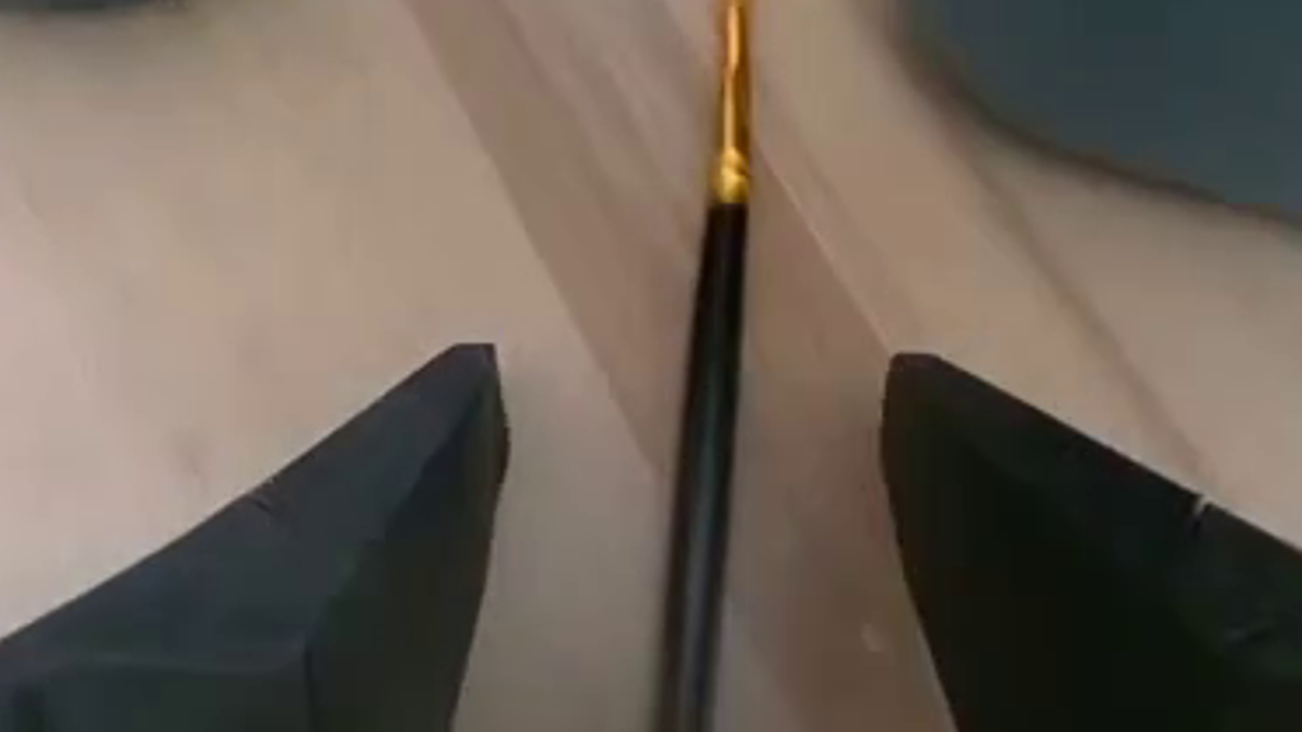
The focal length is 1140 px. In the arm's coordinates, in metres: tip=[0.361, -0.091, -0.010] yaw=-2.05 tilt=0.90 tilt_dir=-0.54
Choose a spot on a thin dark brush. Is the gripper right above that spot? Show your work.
Thin dark brush: pixel (708, 401)
Spot straight below the gripper: (710, 471)
Offset right in the image ≈ -0.001 m
Offset up in the image ≈ 0.006 m
Image right, in the arm's axes = (cos(yaw), sin(yaw)) = (cos(-2.05), sin(-2.05)) = (-0.461, -0.887)
Image up, in the arm's axes = (-sin(yaw), cos(yaw)) = (0.887, -0.461)
Move = offset right × image right + offset up × image up = -0.001 × (-0.461, -0.887) + 0.006 × (0.887, -0.461) = (0.006, -0.002) m
Goal = tip + move = (0.361, -0.091) + (0.006, -0.002) = (0.367, -0.093) m
Length of the move = √(0.006² + (-0.002)²) = 0.006 m
Lined up (within 0.02 m)? 0.006 < 0.02, so yes
